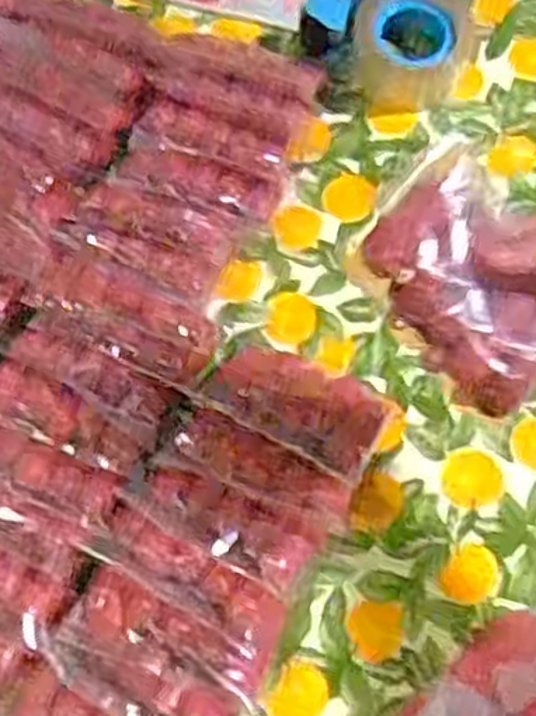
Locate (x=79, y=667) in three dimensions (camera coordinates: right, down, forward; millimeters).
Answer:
(-128, 208, 686)

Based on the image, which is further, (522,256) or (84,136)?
(84,136)

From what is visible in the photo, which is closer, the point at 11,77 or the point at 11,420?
the point at 11,420

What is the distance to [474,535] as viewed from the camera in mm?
766

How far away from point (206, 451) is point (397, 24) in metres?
0.411

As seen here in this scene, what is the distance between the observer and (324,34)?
865mm

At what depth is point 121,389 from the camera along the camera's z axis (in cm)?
74.7

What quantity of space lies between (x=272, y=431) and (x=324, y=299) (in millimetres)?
146

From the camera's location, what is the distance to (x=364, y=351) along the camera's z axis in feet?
2.675

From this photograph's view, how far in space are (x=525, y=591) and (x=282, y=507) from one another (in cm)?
19.1

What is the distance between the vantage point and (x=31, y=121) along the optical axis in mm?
838

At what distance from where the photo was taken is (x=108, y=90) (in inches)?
33.29

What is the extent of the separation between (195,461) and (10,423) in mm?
141

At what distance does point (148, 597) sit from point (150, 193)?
1.037ft

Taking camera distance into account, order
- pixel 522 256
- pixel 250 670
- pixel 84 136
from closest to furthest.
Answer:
1. pixel 522 256
2. pixel 250 670
3. pixel 84 136

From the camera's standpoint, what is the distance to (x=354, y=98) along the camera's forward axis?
0.885m

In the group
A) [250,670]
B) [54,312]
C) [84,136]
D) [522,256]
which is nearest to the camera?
[522,256]

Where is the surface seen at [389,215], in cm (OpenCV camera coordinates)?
(6.8, -8.0, 57.1)

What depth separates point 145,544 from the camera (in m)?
0.708

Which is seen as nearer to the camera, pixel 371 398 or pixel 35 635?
pixel 35 635

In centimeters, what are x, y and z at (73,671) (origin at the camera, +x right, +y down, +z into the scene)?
(-13.1, 21.1, 68.5)

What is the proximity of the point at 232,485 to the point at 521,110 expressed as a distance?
431mm

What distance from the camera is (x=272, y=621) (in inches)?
27.18
